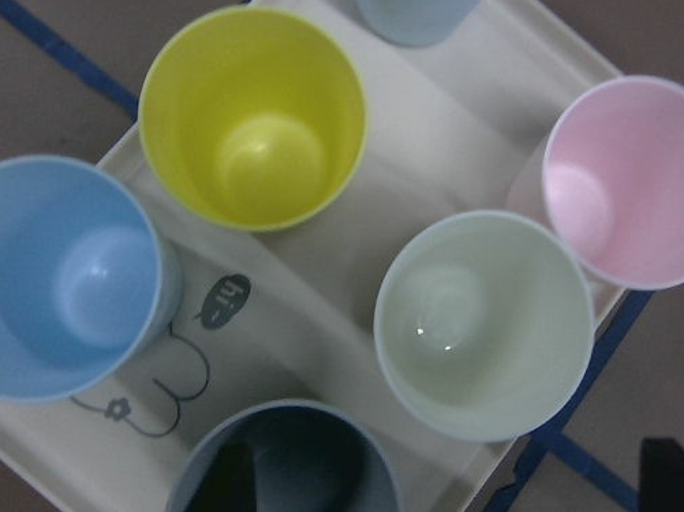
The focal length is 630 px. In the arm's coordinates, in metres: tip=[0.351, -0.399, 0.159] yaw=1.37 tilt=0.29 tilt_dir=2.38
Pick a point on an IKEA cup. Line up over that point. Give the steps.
IKEA cup: pixel (67, 279)
Going straight down, the gripper lands at: (372, 390)
Error right in the picture ≈ -0.135 m
Error up in the picture ≈ 0.051 m
Picture right, in the arm's axes = (cos(yaw), sin(yaw)) = (cos(1.37), sin(1.37)) = (0.199, 0.980)
Picture up, in the arm's axes = (-sin(yaw), cos(yaw)) = (-0.980, 0.199)
Move = error right × picture right + error up × picture up = -0.135 × (0.199, 0.980) + 0.051 × (-0.980, 0.199) = (-0.077, -0.122) m
Target = tip + move = (0.351, -0.399) + (-0.077, -0.122) = (0.274, -0.521) m
Distance to move = √((-0.077)² + (-0.122)²) = 0.144 m
Lined up to begin with (within 0.02 m)? 0.144 ≥ 0.02, so no
